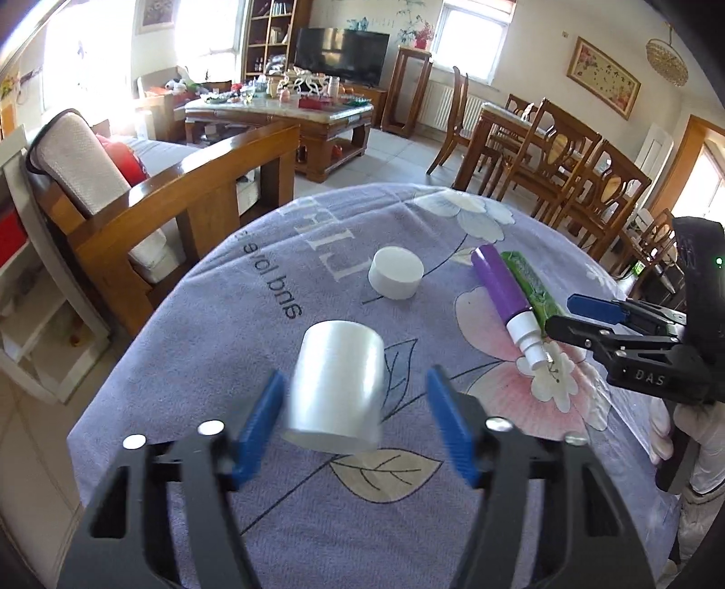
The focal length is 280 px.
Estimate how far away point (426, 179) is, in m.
1.952
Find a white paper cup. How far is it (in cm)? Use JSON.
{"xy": [335, 387], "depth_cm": 9.2}
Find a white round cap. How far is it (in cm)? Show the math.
Position in the image: (396, 271)
Edges: (372, 263), (419, 282)
Span in the image = sqrt((419 - 372)^2 + (282 - 263)^2) = 51 px
True span ≈ 3.1 cm
Depth = focal length * true span / span in the image = 280 * 3.1 / 51 = 17.0 cm
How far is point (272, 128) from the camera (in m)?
0.774
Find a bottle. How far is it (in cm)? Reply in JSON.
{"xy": [512, 305], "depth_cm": 16.5}
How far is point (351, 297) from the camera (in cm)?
16.4
